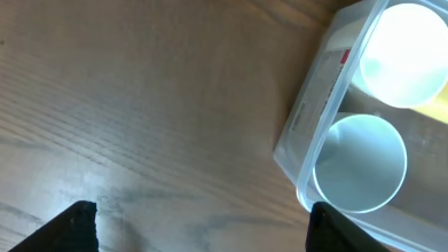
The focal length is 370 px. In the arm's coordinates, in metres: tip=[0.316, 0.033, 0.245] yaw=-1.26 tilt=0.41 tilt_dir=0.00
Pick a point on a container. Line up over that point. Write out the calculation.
Container: pixel (303, 117)
Going straight down, the gripper lands at: (159, 106)
Offset right in the image ≈ 0.123 m
Offset up in the image ≈ -0.005 m
Image right, in the arm's axes = (cos(yaw), sin(yaw)) = (cos(-1.26), sin(-1.26)) = (0.306, -0.952)
Image up, in the arm's axes = (-sin(yaw), cos(yaw)) = (0.952, 0.306)
Move = offset right * image right + offset up * image up = 0.123 * (0.306, -0.952) + (-0.005) * (0.952, 0.306) = (0.033, -0.119) m
New position = tip + move = (0.316, 0.033) + (0.033, -0.119) = (0.349, -0.086) m
Length of the move = sqrt(0.033^2 + (-0.119)^2) = 0.123 m
Lined up before the move (within 0.02 m)? 0.123 >= 0.02, so no
